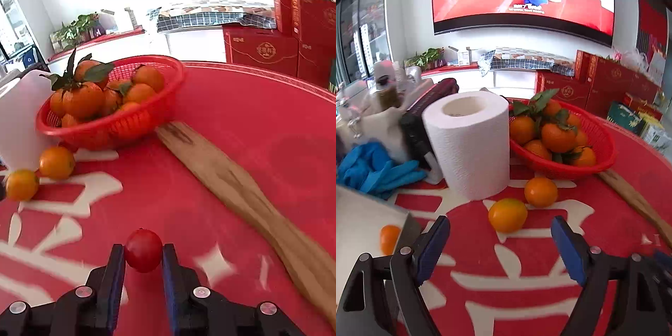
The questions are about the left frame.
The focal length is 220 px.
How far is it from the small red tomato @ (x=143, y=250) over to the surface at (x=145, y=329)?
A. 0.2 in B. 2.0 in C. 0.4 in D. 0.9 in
B.

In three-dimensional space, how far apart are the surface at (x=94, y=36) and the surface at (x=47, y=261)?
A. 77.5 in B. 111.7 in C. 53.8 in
A.

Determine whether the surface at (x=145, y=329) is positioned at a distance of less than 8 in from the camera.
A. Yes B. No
A.

